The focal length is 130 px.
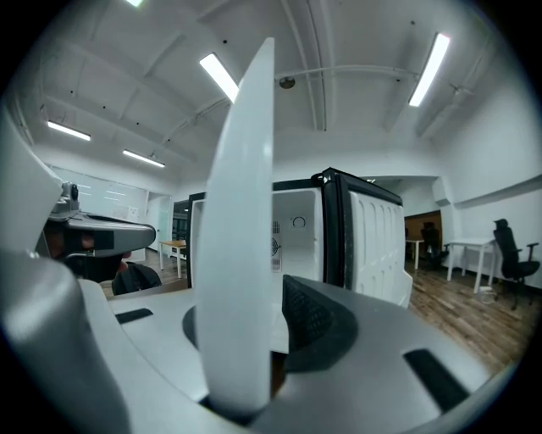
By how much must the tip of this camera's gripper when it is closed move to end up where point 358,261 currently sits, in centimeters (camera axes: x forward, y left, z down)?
(9.9, -16.7, 3.3)

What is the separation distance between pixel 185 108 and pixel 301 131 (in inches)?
103.51

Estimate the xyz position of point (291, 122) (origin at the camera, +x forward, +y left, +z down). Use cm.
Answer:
(251.9, -42.3, -212.1)

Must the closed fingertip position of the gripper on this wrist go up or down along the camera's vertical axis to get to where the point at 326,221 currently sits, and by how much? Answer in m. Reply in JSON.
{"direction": "up", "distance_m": 0.041}

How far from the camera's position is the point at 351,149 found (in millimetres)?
2287

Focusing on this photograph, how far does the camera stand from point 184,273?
8.228 feet

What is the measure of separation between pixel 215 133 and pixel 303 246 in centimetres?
363.8

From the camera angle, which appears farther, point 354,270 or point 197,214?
point 197,214

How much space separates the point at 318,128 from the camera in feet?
8.138

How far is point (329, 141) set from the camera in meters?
2.439

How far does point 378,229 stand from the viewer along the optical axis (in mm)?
249

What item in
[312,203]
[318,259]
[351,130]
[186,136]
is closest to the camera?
[318,259]

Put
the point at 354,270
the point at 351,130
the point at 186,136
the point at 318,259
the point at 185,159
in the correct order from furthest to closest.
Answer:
1. the point at 185,159
2. the point at 186,136
3. the point at 351,130
4. the point at 318,259
5. the point at 354,270

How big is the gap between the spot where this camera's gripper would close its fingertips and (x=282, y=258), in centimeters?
37.8

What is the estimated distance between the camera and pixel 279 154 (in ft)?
9.097

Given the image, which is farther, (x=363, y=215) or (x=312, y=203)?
(x=312, y=203)

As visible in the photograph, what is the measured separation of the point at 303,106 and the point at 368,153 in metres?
1.660

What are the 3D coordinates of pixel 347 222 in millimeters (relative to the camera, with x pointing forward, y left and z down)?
(203, -129, 12)

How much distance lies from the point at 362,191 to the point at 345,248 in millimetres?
130

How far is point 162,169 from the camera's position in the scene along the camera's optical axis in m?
3.404

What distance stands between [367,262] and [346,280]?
0.262 ft

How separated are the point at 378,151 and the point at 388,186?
4.600ft

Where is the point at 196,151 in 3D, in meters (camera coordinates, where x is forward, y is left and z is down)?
(3.437, 2.443, -2.036)

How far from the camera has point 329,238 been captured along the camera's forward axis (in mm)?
222

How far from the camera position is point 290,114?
89.62 inches

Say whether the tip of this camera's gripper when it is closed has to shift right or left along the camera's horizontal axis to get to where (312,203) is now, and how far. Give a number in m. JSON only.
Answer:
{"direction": "right", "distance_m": 0.102}

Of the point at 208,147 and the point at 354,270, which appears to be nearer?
the point at 354,270
